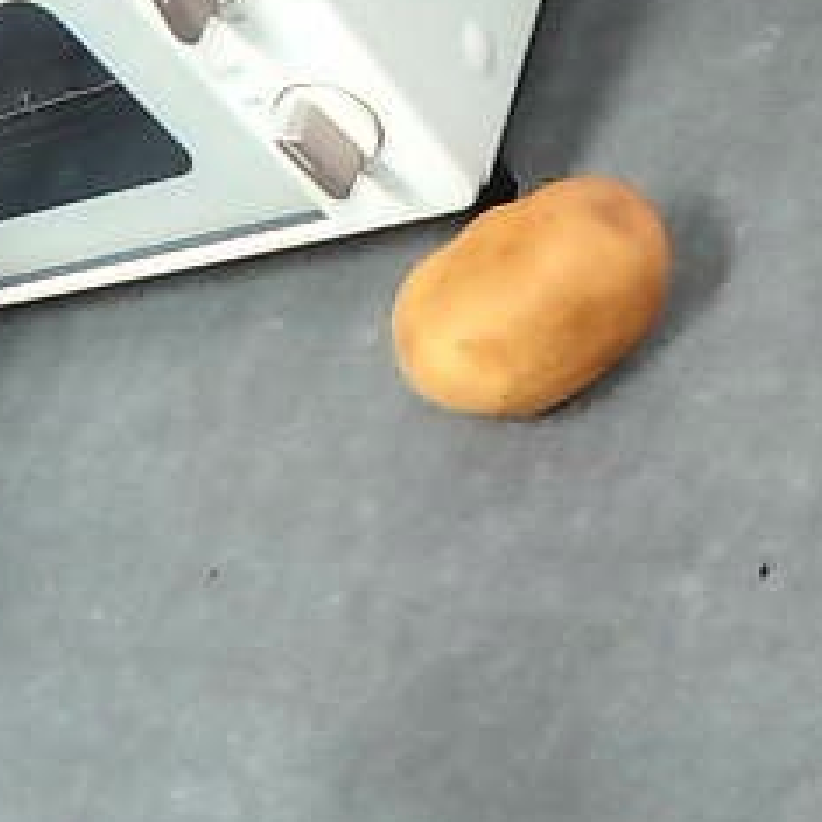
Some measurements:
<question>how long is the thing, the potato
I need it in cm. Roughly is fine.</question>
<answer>9</answer>
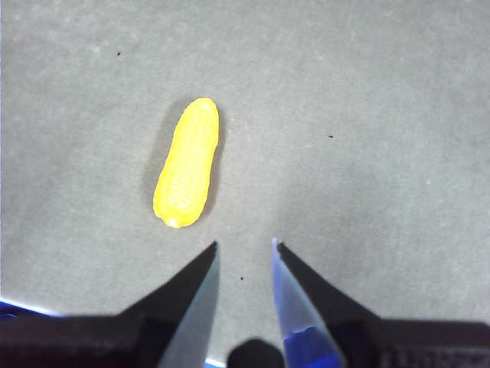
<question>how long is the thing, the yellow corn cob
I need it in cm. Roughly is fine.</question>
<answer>13</answer>
